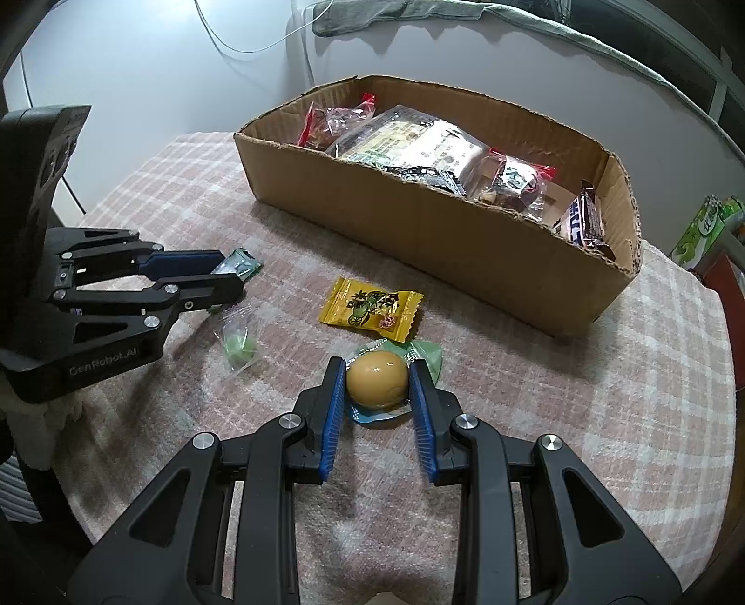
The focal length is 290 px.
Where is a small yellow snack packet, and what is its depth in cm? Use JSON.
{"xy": [355, 303], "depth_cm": 14.7}
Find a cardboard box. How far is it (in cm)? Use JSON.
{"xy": [500, 257], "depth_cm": 11.7}
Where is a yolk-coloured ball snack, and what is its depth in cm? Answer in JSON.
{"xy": [378, 374], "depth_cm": 11.2}
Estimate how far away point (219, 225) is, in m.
0.201
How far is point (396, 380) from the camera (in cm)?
11.2
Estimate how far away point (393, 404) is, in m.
0.115
